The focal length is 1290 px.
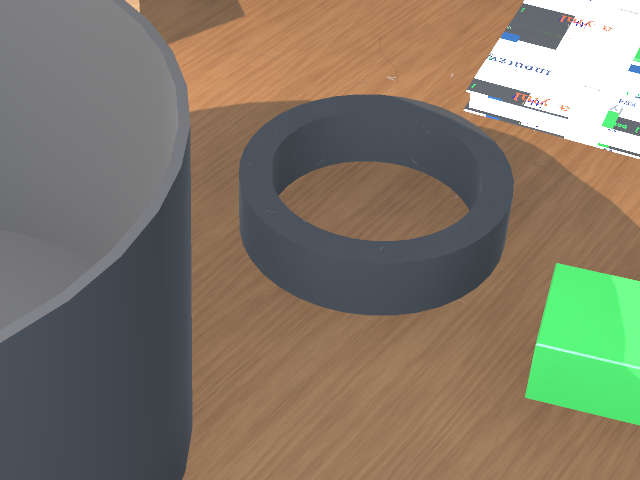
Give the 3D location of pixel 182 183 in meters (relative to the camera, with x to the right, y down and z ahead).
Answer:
(-0.034, -0.014, 0.316)

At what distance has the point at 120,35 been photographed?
1.222ft

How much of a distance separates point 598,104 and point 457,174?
0.253ft

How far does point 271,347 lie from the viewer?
16.77 inches

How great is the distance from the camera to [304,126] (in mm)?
481

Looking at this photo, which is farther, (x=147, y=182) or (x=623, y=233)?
(x=623, y=233)

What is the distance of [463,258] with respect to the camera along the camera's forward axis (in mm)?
434

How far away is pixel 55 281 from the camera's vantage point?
44.1 cm

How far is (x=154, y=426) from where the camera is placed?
1.113ft

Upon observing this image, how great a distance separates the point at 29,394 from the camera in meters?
0.280

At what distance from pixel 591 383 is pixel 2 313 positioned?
19.3 cm

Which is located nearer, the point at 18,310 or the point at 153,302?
the point at 153,302

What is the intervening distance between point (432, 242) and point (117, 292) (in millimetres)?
165

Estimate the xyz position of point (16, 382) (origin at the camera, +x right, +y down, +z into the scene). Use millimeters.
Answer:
(-65, 30, 274)

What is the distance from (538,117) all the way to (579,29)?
0.216ft

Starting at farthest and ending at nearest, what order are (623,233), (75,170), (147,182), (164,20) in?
(164,20) → (623,233) → (75,170) → (147,182)

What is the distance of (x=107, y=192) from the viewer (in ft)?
1.378

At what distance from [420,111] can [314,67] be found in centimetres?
8.0

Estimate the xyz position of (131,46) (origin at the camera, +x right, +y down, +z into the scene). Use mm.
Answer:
(-54, -56, 369)

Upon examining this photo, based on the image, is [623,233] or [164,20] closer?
[623,233]

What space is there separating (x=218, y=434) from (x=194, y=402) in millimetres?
15

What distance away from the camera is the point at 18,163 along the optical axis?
43.8 cm

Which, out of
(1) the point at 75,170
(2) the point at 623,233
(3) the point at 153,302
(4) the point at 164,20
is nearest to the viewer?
(3) the point at 153,302
